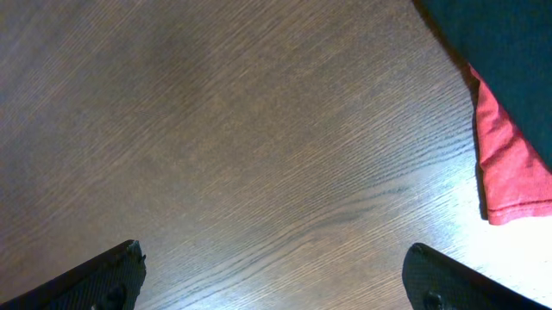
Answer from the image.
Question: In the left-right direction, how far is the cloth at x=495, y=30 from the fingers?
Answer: 16.1 cm right

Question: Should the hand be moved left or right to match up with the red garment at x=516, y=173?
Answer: Right

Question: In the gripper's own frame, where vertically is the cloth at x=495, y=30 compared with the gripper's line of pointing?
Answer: 6.9 cm up

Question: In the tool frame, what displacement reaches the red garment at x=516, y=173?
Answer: 19.7 cm right, 3.7 cm down and 12.8 cm forward

